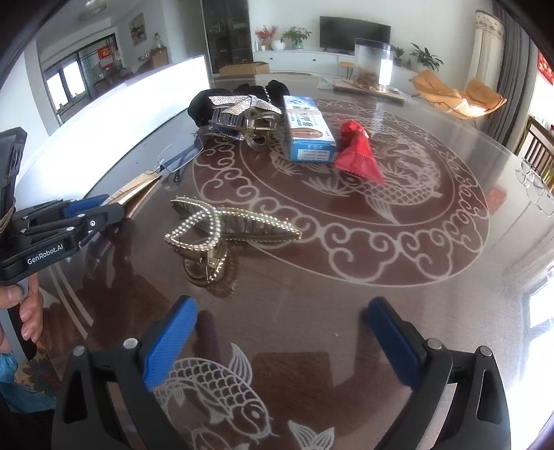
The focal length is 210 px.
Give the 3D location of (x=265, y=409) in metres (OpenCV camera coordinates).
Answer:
(-0.008, 0.091, 0.086)

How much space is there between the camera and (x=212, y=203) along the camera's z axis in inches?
6.81

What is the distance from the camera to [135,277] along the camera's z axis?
0.440 ft

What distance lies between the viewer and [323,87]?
1.204 feet

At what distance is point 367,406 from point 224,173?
0.718 feet

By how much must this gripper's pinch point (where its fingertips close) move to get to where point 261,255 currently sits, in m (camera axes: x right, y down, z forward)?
(-0.014, -0.025, 0.013)

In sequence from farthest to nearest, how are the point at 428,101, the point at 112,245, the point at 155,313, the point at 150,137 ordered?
the point at 428,101 → the point at 150,137 → the point at 112,245 → the point at 155,313

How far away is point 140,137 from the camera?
0.269 m

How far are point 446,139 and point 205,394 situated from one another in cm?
44.5

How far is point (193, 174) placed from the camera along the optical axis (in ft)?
0.654

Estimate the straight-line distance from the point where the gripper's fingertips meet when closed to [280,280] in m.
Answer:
0.010

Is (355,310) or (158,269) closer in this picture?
(355,310)

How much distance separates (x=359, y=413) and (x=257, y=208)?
15.9cm

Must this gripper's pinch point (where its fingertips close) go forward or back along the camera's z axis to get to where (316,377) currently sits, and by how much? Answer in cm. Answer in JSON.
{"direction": "back", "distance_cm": 3.4}

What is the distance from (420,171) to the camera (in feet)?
0.633

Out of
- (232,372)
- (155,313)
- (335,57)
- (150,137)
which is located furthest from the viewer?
(335,57)

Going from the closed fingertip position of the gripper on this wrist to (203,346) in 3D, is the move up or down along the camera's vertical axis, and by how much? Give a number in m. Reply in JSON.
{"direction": "down", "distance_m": 0.027}

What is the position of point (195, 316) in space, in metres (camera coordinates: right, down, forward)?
(-0.048, 0.045, 0.108)

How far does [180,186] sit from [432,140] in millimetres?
356

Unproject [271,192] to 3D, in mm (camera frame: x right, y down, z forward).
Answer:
(-7, -38, 177)

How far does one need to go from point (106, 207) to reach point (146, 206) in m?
0.043

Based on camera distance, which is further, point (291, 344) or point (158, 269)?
point (158, 269)

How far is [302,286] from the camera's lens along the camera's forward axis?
0.128 m

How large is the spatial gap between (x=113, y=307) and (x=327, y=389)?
0.158 m

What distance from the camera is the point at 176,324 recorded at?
85 mm

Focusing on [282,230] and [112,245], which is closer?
[282,230]

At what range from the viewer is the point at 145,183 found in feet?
0.625
